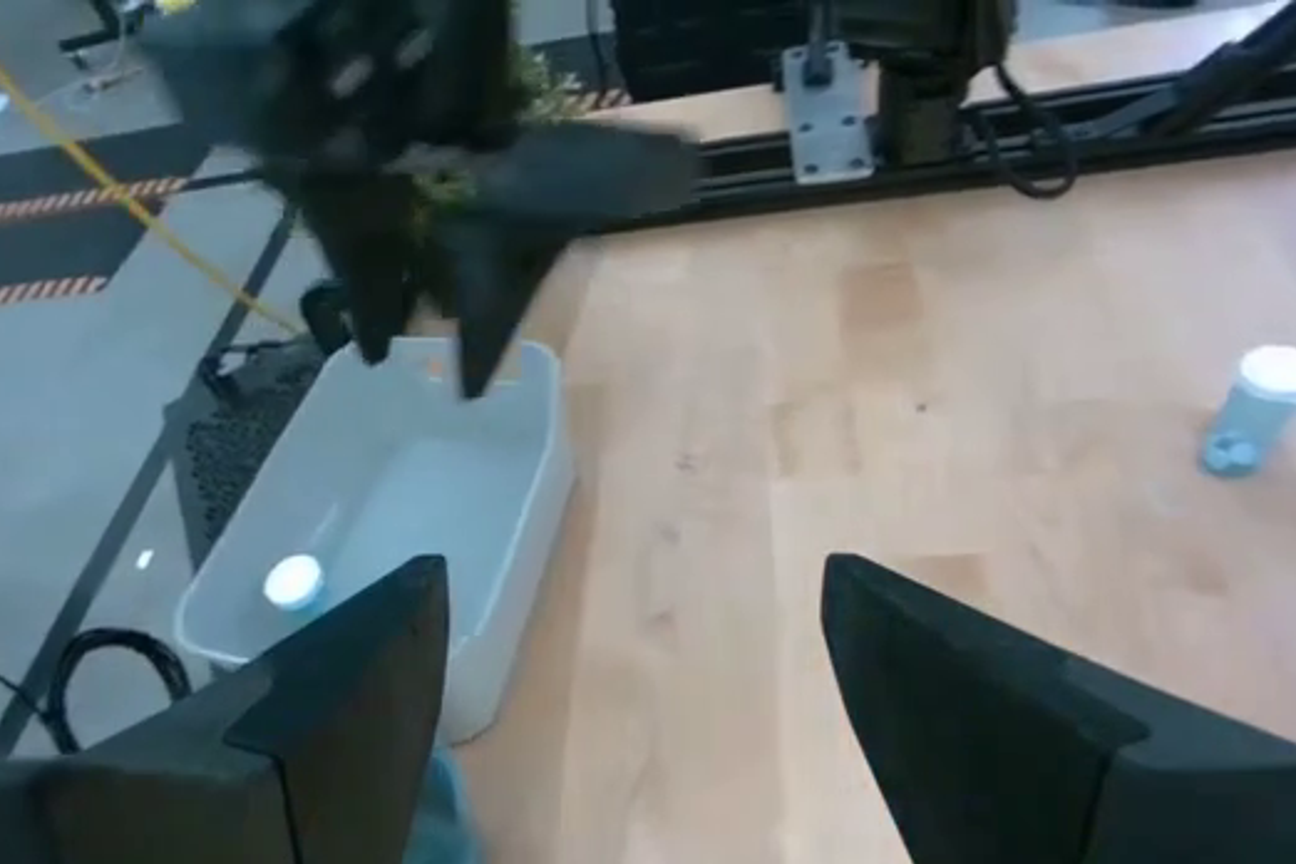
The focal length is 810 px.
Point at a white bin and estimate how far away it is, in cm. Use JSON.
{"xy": [408, 472], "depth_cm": 48.4}
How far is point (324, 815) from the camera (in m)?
0.066
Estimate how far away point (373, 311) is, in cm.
29.7
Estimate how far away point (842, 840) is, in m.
0.312
